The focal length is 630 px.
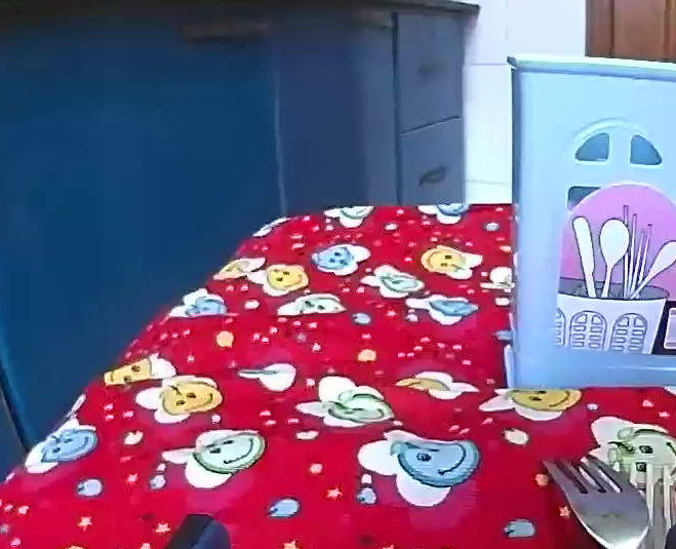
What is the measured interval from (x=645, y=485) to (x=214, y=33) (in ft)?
2.207

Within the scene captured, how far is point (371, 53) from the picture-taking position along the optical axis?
3.418 ft

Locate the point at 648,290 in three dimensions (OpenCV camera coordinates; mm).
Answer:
(116, 4, 218)

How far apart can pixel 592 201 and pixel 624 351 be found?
0.208ft

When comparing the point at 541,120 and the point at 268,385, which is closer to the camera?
the point at 541,120

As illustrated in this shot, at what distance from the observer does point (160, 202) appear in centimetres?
67.0

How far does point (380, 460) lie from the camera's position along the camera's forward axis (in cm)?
20.1

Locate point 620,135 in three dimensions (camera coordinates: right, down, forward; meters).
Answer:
(0.097, -0.051, 0.204)

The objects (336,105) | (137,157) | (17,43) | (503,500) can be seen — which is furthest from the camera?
(336,105)

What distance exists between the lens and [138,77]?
2.005ft

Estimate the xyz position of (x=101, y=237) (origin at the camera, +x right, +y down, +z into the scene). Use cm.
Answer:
(-23.7, -4.1, 60.1)

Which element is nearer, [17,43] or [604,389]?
[604,389]

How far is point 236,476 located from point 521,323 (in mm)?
126

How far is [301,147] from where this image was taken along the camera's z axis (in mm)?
900

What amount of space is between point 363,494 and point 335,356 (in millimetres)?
121

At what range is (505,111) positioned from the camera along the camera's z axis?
1444 millimetres

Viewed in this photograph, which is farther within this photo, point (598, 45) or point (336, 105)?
point (598, 45)

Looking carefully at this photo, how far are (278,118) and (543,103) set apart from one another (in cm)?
66.7

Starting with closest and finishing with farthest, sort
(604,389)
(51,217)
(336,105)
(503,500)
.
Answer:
(503,500)
(604,389)
(51,217)
(336,105)

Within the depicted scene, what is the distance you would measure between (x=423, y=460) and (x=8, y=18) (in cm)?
49.5

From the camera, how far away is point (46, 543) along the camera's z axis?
183 mm

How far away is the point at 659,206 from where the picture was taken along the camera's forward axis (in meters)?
0.206

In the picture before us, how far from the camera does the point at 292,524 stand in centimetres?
18.4
